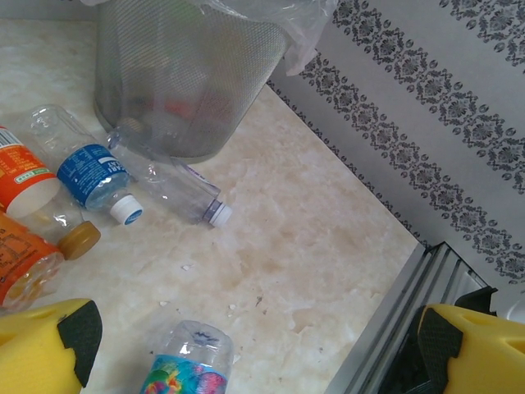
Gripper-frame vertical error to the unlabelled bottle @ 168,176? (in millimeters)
88 millimeters down
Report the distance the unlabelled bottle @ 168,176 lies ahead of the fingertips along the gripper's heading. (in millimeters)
roughly 326 millimeters
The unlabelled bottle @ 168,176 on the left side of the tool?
yes
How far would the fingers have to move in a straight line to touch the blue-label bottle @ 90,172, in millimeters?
roughly 306 millimeters
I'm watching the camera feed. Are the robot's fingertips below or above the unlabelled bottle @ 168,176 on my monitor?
below
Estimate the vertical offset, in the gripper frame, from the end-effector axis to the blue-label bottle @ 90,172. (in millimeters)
50 millimeters down
